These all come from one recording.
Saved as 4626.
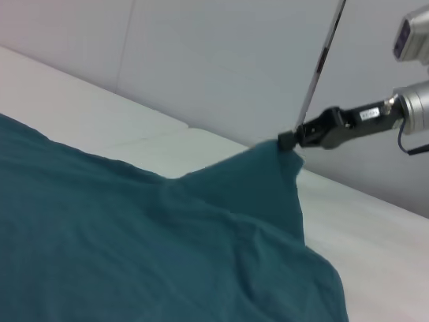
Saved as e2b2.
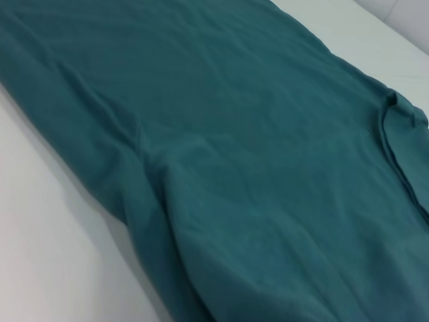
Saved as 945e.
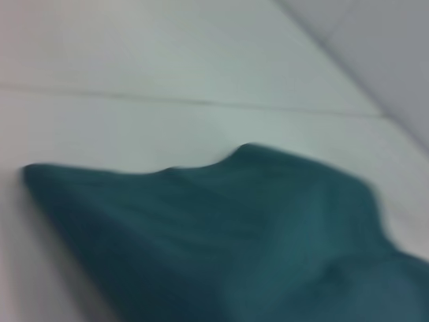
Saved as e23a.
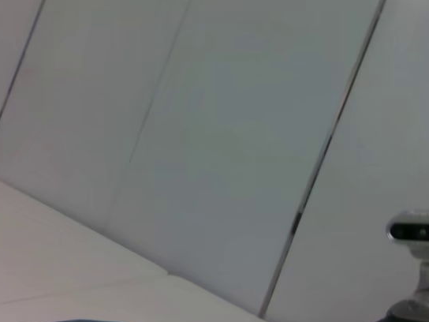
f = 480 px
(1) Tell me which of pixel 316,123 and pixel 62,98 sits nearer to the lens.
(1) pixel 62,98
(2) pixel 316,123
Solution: (2) pixel 316,123
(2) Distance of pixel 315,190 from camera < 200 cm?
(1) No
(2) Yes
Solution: (2) Yes
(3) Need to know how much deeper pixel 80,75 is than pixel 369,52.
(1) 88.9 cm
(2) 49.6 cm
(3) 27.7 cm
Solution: (3) 27.7 cm
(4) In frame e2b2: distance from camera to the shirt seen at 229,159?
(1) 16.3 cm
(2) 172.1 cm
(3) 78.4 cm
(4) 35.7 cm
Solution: (4) 35.7 cm
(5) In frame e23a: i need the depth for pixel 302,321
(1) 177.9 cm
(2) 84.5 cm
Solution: (2) 84.5 cm
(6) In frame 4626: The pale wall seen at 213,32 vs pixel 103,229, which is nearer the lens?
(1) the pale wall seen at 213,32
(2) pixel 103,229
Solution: (2) pixel 103,229
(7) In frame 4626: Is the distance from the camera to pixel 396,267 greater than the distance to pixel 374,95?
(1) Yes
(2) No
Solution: (2) No
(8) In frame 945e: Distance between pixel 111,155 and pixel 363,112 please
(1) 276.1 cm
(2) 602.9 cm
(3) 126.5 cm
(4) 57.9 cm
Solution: (4) 57.9 cm
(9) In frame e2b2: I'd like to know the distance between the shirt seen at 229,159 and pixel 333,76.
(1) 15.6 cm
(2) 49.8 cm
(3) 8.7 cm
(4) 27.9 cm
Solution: (4) 27.9 cm
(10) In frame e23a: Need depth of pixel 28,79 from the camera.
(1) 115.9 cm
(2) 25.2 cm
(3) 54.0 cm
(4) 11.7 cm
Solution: (1) 115.9 cm
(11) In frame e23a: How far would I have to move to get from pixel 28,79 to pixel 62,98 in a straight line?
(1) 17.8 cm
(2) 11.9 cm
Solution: (2) 11.9 cm
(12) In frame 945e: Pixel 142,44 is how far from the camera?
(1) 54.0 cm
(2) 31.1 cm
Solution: (1) 54.0 cm
